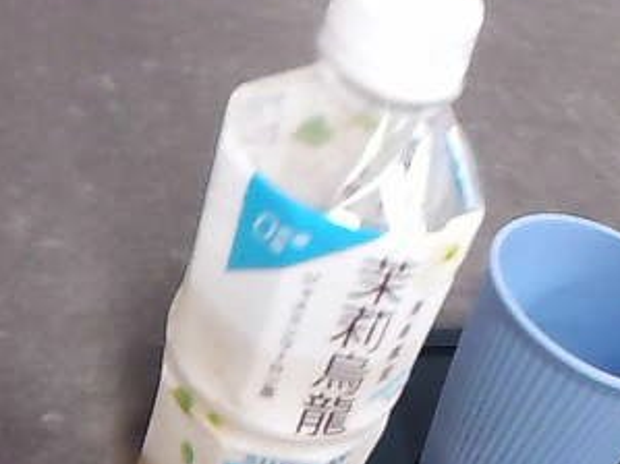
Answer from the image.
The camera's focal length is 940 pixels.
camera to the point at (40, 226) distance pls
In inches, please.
Approx. 16.8 inches

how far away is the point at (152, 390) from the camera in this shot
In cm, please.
Approx. 37.2 centimetres

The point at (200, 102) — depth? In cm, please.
Approx. 53.2 centimetres

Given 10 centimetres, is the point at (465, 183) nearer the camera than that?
No

